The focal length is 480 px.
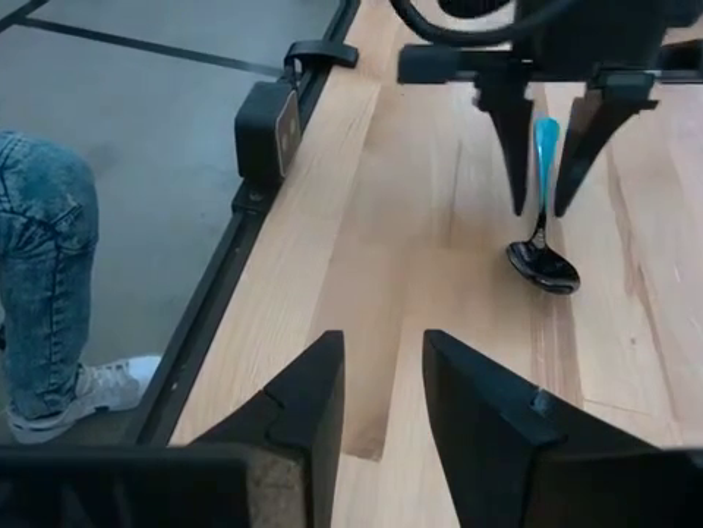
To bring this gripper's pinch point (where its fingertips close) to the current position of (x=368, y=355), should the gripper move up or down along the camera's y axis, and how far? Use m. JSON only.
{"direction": "down", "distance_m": 0.027}

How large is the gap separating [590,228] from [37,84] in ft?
6.459

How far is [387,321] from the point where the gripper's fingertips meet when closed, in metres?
0.145

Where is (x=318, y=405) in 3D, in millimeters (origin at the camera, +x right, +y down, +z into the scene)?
(-5, 21, 69)

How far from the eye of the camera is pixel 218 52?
1.885m

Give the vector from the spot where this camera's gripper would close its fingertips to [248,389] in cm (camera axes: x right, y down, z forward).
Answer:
(-5.6, 4.0, 11.2)

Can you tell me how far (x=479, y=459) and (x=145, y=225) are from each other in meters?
1.357

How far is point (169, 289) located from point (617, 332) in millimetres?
1082

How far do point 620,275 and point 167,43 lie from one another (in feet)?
6.732

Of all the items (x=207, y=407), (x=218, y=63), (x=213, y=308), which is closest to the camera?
(x=207, y=407)

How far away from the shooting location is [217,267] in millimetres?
265

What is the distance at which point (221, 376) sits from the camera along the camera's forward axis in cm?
22.4

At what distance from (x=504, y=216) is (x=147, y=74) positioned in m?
1.818

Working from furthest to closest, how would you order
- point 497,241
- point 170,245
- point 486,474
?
point 170,245 → point 497,241 → point 486,474

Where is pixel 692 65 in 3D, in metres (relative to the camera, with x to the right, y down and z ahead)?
(0.170, -0.099, 0.242)

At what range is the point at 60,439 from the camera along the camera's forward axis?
2.927 feet

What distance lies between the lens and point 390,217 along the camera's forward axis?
11.91 inches

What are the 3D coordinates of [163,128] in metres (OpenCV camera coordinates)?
(-0.628, -0.451, 1.561)

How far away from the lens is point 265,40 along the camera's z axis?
197.9cm

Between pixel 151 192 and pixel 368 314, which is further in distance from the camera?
pixel 151 192

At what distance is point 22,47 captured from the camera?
1.808 metres

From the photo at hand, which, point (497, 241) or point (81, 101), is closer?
point (497, 241)

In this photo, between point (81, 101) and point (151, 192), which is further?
point (81, 101)

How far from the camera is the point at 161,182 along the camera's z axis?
1400 mm

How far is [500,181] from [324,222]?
0.433 ft

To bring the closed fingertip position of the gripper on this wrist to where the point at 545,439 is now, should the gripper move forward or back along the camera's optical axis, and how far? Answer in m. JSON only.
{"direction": "back", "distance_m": 0.049}

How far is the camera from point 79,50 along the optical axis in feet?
5.976
